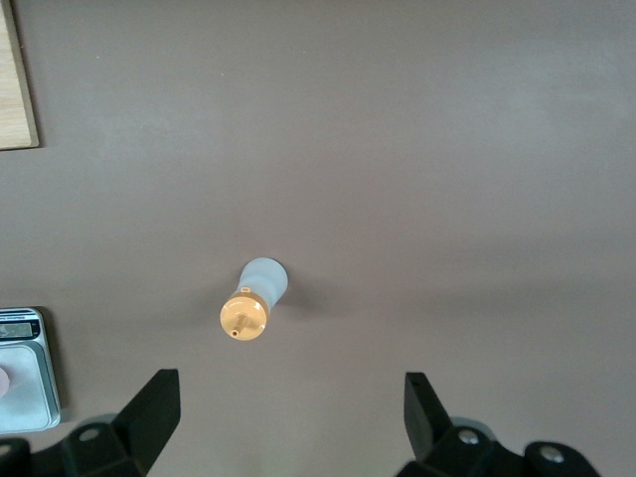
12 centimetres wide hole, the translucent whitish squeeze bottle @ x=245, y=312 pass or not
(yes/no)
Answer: yes
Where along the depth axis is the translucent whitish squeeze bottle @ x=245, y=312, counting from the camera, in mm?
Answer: about 426 millimetres
